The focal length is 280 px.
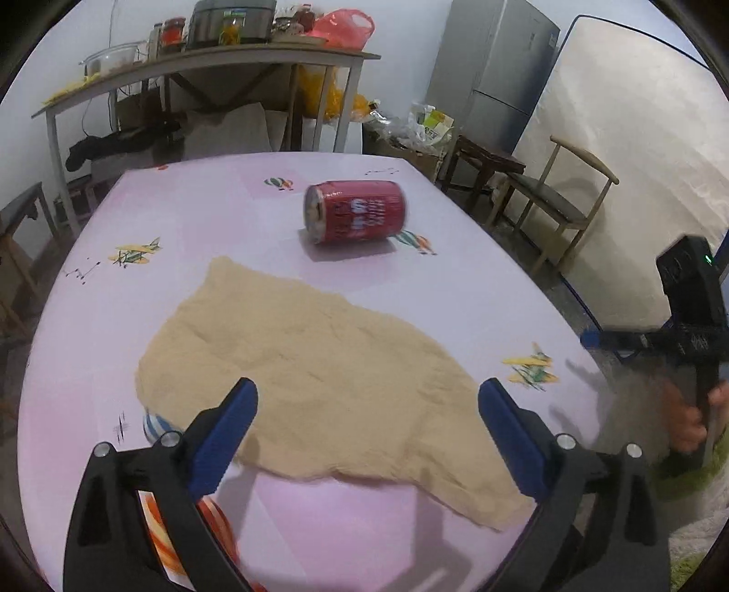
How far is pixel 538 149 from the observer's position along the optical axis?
135.2cm

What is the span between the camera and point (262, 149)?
1191mm

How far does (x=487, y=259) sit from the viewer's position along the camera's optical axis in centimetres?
34.5

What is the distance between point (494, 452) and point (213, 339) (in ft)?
0.719

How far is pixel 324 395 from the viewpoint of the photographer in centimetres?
17.5

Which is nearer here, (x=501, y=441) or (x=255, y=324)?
(x=501, y=441)

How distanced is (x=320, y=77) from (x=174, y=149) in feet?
3.308

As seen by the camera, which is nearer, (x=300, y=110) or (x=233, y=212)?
(x=233, y=212)

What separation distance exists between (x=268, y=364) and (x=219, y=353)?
0.039 metres

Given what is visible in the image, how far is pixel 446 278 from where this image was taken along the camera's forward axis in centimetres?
29.4

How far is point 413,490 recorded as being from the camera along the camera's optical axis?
0.144m

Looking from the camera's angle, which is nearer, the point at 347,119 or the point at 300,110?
the point at 347,119

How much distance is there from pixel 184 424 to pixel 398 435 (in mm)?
136

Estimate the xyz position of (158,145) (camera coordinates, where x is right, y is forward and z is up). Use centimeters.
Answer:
(-83.2, 76.3, 65.2)

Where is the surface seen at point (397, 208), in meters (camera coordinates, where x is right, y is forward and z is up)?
(0.034, 0.274, 0.100)

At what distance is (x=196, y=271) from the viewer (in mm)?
232

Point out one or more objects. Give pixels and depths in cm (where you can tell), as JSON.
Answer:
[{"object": "wooden chair", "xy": [560, 205], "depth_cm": 98.6}, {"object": "cluttered side table", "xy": [205, 63]}, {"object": "fridge", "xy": [496, 73]}, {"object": "red drink can", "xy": [354, 211], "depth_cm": 25.6}, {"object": "pink table", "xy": [464, 273], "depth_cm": 31.0}, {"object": "crumpled tan paper sheet", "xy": [328, 378], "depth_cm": 18.5}]

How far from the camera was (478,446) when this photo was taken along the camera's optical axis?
0.162 m
